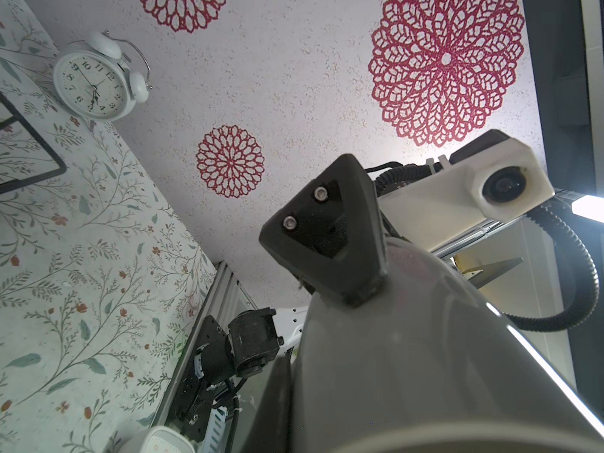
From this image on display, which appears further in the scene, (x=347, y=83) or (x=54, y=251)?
(x=347, y=83)

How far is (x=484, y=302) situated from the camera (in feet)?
0.234

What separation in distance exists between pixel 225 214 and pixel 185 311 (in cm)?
27.5

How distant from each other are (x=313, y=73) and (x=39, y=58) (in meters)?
0.511

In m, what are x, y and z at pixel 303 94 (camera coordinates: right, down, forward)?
(0.003, -0.299, 0.609)

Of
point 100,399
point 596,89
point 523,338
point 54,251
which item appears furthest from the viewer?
point 596,89

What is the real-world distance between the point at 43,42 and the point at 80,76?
14.7 cm

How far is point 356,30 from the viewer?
1.880ft

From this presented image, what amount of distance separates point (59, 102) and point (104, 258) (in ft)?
0.918

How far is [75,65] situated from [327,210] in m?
0.524

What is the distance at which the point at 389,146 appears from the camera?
2.185ft

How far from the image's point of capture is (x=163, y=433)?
0.972 ft

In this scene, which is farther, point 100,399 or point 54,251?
point 54,251

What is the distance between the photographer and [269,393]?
0.071m

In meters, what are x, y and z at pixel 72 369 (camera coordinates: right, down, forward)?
(-0.247, 0.145, 0.275)

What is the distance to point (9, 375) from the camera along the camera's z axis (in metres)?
0.229

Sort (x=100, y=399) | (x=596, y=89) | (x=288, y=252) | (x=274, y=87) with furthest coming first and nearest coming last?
(x=596, y=89), (x=274, y=87), (x=100, y=399), (x=288, y=252)

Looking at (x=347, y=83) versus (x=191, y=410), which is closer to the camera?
(x=191, y=410)

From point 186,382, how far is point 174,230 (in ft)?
0.994

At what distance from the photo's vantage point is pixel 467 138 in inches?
26.53

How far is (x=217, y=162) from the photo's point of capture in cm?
64.5

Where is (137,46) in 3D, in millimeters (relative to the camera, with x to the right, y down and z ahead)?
(-358, -369, 553)

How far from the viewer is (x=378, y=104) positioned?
62.9 centimetres
